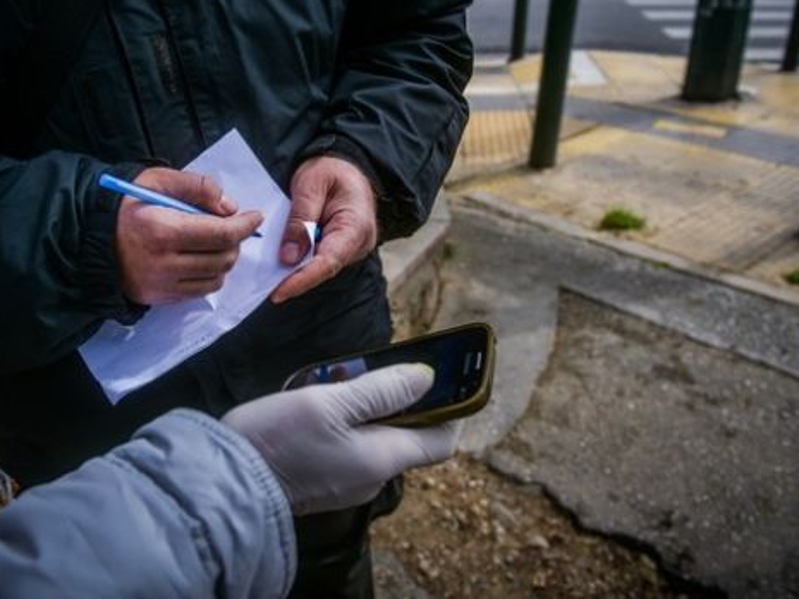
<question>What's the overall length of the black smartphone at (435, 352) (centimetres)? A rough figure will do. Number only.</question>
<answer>16</answer>
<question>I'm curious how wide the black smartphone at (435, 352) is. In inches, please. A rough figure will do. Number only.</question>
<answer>3</answer>
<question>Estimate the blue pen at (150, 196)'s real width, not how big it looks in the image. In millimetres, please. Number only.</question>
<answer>9</answer>
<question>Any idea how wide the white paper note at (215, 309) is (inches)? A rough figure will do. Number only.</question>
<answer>5</answer>
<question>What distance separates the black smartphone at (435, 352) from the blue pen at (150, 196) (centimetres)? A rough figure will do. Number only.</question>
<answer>25</answer>
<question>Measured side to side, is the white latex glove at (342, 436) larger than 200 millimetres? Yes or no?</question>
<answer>no</answer>
